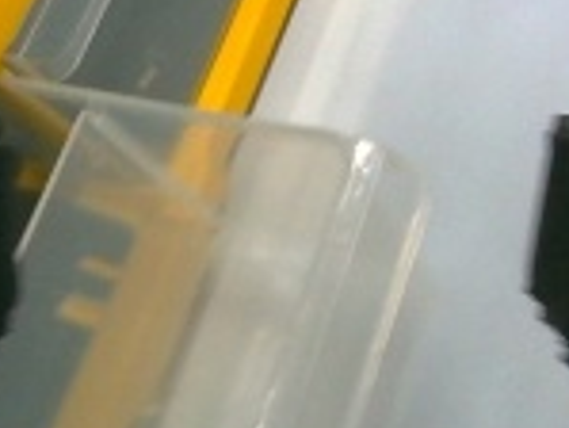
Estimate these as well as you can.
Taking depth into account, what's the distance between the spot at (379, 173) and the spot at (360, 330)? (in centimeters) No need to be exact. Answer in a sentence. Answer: The 3D distance between the spot at (379, 173) and the spot at (360, 330) comes to 3 cm.
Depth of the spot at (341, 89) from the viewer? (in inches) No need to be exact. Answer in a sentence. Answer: The estimated depth of the spot at (341, 89) from the camera is 11 in.
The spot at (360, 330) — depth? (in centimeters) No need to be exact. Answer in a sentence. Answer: The spot at (360, 330) sits 15 cm from the camera.
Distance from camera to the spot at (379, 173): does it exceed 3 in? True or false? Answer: True
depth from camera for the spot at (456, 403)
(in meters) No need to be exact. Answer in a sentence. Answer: The camera is separated from the spot at (456, 403) by 0.23 m.
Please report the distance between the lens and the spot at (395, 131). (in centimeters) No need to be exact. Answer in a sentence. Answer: The spot at (395, 131) sits 27 cm from the camera.
